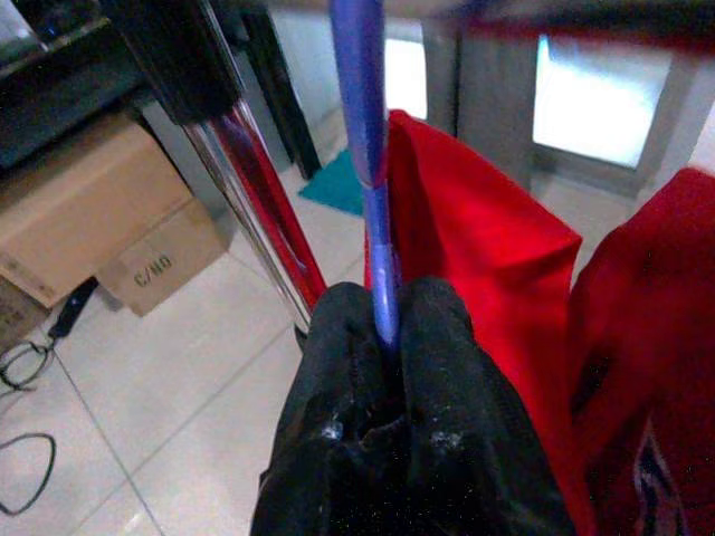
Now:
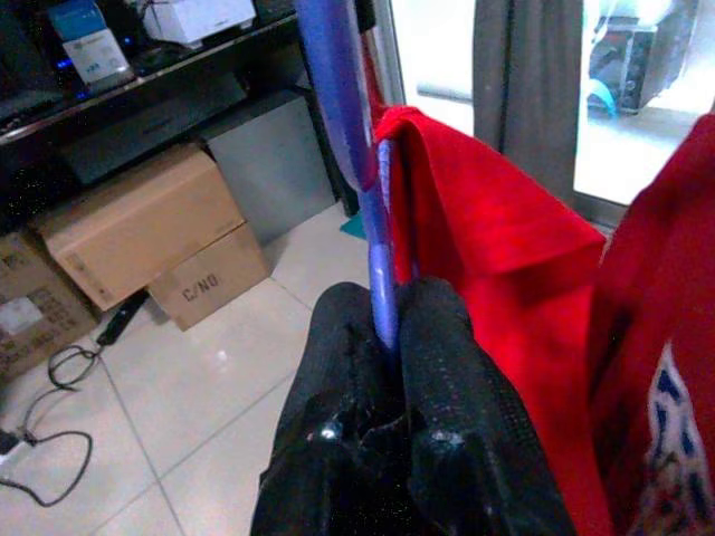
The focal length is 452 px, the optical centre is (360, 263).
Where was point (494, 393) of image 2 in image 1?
on the gripper
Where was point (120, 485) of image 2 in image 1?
[89, 485]
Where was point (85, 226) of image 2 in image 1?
[10, 219]
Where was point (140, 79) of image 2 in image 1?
[45, 47]
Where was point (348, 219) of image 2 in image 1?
[305, 183]
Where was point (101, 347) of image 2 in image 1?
[53, 341]
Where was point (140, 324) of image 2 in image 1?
[93, 313]
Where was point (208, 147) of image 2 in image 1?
[143, 117]
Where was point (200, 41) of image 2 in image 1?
out of view
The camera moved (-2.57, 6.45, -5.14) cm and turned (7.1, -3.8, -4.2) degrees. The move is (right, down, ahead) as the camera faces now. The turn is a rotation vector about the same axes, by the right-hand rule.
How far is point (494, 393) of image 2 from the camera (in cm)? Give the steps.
Same point in image 1: it moves with the camera, so can't triangulate
Depth by eye: about 6.2 cm
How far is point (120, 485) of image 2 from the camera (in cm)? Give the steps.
Same point in image 1: (89, 485)
Lens distortion: small
Corrected for the turn = (89, 485) rotated by (-7.1, 3.8, 4.2) degrees = (94, 528)
Shift in y = 528 - 485 = 43 px
Pixels from centre = 528 - 263 = 265 px
Depth = (focal length * move down - pixels from centre * move ahead) / shift = (452 * 6.45 - 265 * (-5.14)) / 43 = (2915.4 - (-1362.1)) / 43 = 4277.5 / 43 = 99.5 cm
